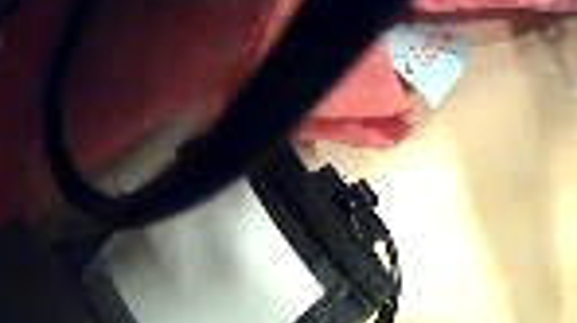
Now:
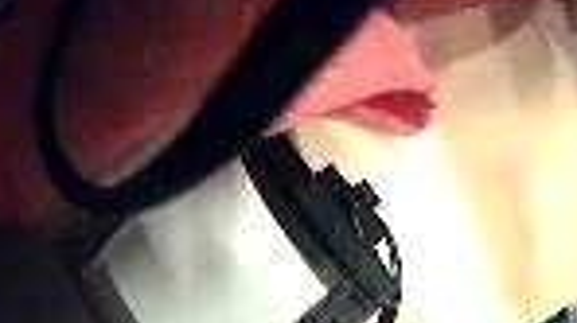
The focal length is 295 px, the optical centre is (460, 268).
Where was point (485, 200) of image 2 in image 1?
[506, 228]
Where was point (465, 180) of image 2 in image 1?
[485, 208]
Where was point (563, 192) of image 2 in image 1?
out of view
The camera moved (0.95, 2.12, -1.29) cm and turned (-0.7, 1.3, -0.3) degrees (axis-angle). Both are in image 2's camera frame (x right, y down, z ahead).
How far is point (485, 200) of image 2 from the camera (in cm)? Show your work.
In image 1: (506, 228)
Lens distortion: small
Corrected for the turn = (506, 228) rotated by (0.7, -1.3, 0.3) degrees = (499, 225)
Shift in y = 225 - 200 = 25 px
Pixels from centre = 225 - 268 = -43 px
Depth = (focal length * move down - pixels from centre * move ahead) / shift = (295 * 2.12 - (-43) * (-1.29)) / 25 = (625.4 - 55.47) / 25 = 569.93 / 25 = 22.8 cm
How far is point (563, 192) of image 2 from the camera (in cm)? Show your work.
In image 1: out of view, so can't triangulate
Estimated depth ≈ 27.6 cm
